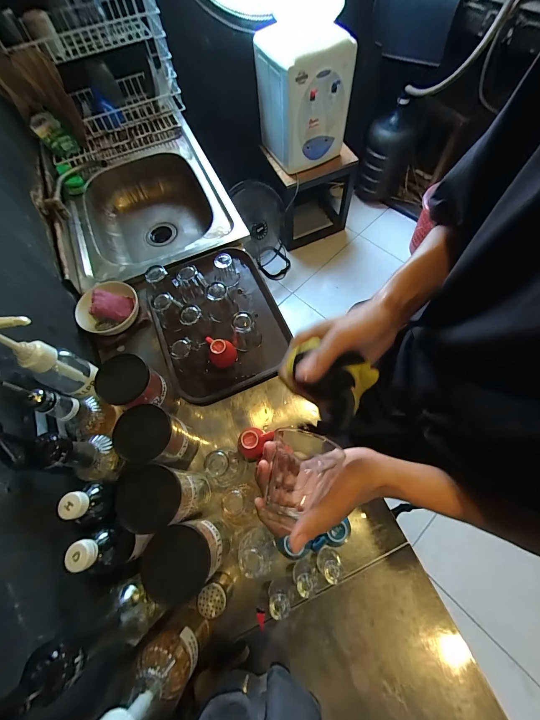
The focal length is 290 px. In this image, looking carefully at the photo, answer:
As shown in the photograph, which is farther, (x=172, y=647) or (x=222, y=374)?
(x=222, y=374)

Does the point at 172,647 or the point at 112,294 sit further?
the point at 112,294

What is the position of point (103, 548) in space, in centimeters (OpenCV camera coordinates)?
(-22.7, 25.6, 39.8)

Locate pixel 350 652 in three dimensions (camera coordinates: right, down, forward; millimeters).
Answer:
(133, 485, 485)

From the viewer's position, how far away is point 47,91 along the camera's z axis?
2.868ft

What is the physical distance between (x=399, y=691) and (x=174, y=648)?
1.218 feet

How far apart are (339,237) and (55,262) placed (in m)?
1.564

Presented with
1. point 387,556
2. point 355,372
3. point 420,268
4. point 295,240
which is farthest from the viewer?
point 295,240

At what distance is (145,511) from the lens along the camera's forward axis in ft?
1.397

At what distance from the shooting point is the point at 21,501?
36.1 centimetres

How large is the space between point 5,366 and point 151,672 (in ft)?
1.474

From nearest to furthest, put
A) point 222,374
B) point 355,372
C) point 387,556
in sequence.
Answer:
point 355,372 < point 387,556 < point 222,374

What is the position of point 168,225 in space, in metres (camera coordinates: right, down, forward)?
(-0.366, -0.484, 1.056)

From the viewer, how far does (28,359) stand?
1.376 feet

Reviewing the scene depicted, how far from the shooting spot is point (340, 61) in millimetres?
1089

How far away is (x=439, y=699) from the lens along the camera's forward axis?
1.493 feet

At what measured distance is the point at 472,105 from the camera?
1425 mm

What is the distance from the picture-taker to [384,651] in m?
0.485

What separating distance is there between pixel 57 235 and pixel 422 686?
1221 mm

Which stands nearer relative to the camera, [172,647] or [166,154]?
[172,647]

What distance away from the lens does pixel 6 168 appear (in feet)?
2.365

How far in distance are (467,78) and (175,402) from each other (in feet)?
6.151

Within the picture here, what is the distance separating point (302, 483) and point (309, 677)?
1.374 feet
